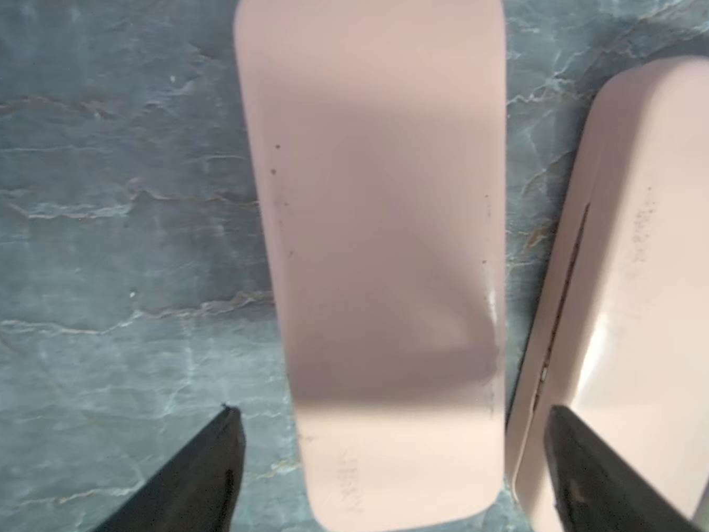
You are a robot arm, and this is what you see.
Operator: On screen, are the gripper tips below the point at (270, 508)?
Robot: No.
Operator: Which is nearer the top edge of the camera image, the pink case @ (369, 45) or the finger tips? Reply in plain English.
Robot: The pink case @ (369, 45) is nearer the top of the camera image than the finger tips.
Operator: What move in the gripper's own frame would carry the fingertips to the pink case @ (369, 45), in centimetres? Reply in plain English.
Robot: The arm brings its fingertips to the pink case @ (369, 45) by translating the gripper 0.4 cm left, 8.6 cm up and 3.5 cm forward.
